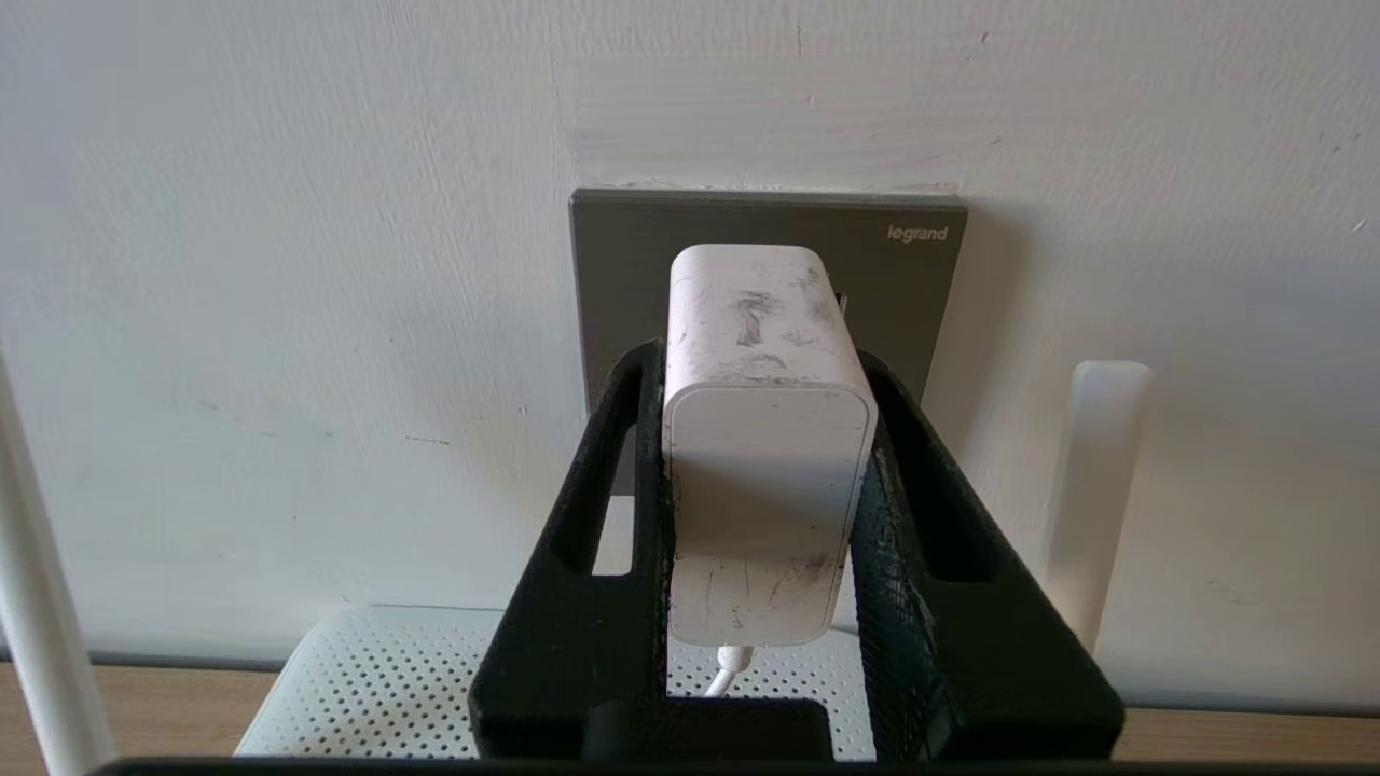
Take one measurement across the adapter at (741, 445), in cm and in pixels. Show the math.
Actual size ≈ 2.9 cm
Opposite edges: (663, 445), (871, 445)
Apparent size = 871 - 663 = 208 px
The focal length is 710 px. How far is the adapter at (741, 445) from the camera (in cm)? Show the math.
Distance = focal length × actual size / apparent size = 710 × 2.9 / 208 = 9.9 cm
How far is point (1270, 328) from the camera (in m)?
0.180
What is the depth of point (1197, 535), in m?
0.219
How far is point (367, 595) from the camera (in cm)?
25.2
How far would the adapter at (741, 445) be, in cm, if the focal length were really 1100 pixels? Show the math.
Distance = focal length × actual size / apparent size = 1100 × 2.9 / 208 = 15.3 cm
